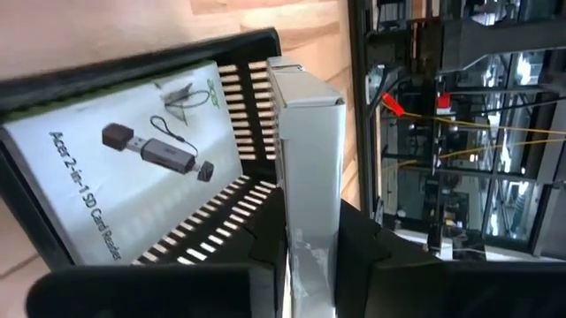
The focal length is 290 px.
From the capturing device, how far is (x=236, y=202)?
0.20 m

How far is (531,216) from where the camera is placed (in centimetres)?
393.9

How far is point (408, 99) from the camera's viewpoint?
11.978 ft

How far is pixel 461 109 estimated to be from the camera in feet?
11.79

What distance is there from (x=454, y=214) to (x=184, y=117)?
4794 millimetres

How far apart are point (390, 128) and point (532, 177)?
1909 millimetres

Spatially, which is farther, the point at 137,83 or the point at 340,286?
the point at 137,83

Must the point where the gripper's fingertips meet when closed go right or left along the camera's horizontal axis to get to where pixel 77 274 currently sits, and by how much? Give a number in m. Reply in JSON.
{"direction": "left", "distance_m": 0.035}

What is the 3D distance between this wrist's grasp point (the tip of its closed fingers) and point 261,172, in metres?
0.12

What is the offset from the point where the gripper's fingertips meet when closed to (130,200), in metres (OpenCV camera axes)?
(-0.087, 0.004, 0.035)

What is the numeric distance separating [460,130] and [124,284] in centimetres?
446.0

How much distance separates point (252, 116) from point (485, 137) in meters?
4.43

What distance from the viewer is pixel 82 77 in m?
0.09

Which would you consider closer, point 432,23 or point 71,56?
point 71,56

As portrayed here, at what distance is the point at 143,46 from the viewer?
0.539 ft

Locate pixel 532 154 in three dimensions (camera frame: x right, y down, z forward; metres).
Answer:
(3.248, -0.025, 3.688)

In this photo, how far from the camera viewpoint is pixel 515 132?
12.100ft

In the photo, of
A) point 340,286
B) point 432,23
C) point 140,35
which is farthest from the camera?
point 432,23

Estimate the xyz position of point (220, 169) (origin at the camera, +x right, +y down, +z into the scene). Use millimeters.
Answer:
(-43, 9, 201)

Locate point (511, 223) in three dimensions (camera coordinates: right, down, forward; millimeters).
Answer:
(3288, 959, 4078)

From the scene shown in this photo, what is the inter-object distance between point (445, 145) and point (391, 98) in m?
4.00

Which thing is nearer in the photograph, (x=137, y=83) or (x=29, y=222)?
(x=29, y=222)

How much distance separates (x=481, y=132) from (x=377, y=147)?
3.96m

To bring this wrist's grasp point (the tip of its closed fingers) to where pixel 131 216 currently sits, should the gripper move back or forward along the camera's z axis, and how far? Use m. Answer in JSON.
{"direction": "forward", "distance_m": 0.036}

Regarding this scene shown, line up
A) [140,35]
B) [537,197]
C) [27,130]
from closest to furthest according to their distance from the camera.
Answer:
[27,130] < [140,35] < [537,197]

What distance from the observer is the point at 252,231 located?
72mm

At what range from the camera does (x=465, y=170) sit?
3.92m
